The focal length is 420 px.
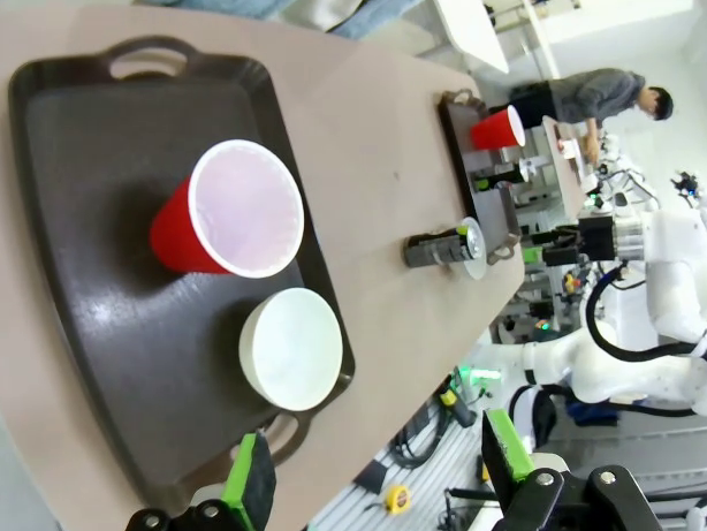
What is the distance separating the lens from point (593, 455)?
296.8 cm

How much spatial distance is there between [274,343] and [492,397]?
92.2 centimetres

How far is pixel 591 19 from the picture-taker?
312.1cm

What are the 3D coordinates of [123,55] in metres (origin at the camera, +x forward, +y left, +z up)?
(0.306, 0.209, 0.191)

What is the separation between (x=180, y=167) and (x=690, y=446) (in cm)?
395.5

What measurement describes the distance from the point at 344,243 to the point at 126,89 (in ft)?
1.04

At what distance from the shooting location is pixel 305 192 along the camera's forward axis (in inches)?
19.00

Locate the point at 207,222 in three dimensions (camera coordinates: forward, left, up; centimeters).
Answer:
(36.6, 13.3, 3.9)

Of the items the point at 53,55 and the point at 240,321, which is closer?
the point at 53,55

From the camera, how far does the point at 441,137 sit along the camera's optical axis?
0.81 metres

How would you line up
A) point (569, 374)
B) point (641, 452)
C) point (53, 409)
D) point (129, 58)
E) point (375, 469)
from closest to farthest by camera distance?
point (53, 409), point (129, 58), point (375, 469), point (569, 374), point (641, 452)

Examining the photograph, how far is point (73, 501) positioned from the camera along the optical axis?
0.23m

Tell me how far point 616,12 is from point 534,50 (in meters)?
1.01

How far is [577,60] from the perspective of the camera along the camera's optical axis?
374.9 cm

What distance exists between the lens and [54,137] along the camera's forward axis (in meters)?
0.26

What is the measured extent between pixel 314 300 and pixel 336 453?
0.20m

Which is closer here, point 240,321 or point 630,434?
point 240,321

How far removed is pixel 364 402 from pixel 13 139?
478 mm

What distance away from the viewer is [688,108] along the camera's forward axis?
338.9cm

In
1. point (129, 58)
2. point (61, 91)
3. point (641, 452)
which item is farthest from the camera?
point (641, 452)

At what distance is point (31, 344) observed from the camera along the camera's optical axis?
0.23 meters

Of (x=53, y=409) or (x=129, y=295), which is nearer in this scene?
(x=53, y=409)

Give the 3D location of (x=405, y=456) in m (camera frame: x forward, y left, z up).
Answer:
(0.808, -0.109, -0.400)
